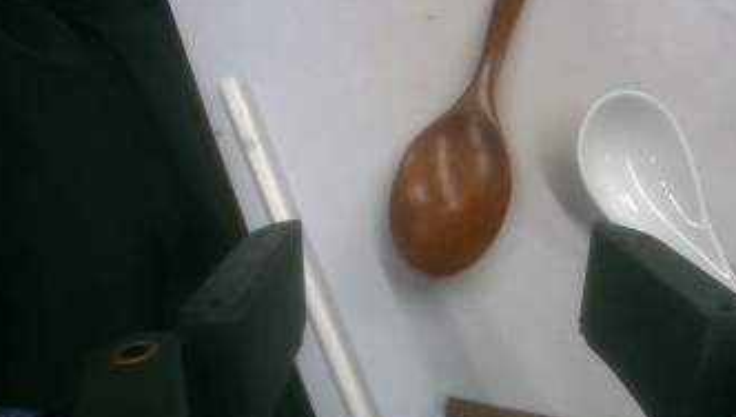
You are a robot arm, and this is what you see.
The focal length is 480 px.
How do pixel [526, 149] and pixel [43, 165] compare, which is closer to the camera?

Pixel [526, 149]

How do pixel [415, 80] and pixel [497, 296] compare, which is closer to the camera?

Pixel [497, 296]

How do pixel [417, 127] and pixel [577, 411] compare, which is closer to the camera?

Pixel [577, 411]

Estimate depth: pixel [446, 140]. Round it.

17 centimetres

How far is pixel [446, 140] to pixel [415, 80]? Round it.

4 centimetres

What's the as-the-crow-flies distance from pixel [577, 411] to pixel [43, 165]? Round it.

24 centimetres

